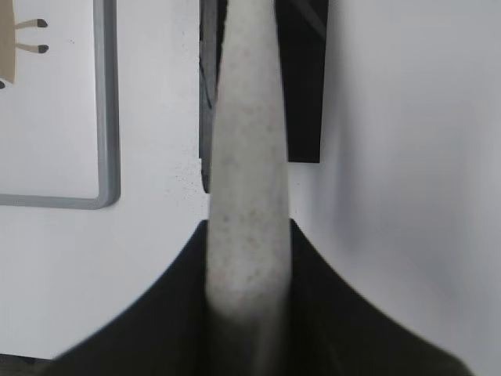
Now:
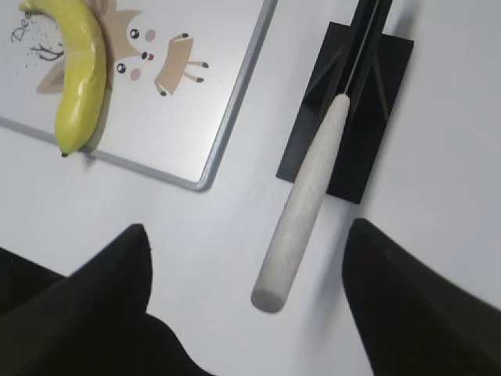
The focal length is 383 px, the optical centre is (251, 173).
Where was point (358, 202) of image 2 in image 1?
[318, 161]
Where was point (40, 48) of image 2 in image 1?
out of view
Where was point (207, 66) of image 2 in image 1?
[46, 25]
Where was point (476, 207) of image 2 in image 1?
[471, 122]
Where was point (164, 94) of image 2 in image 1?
[3, 85]
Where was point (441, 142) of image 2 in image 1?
[408, 44]
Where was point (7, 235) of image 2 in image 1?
out of view
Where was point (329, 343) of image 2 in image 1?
hidden
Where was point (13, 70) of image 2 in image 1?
out of view
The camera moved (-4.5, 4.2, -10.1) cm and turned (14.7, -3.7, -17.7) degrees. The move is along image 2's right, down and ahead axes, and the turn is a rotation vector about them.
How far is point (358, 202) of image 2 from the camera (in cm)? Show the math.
Match in image 1: (318, 161)
Lens distortion: small
With the camera's turn undone = (318, 161) rotated by (-14.7, 3.7, 17.7) degrees = (331, 286)
Parallax in y = 286 − 202 = 84 px
Pixels from centre = 286 − 173 = 113 px
Depth = (focal length × move down − pixels from centre × move ahead) / parallax = (383 × 4.2 − 113 × (-10.1)) / 84 = (1608.6 − (-1141.3)) / 84 = 2749.9 / 84 = 32.7 cm
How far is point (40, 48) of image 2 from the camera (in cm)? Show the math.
Match in image 1: out of view, so can't triangulate
Depth by eye ≈ 40.5 cm
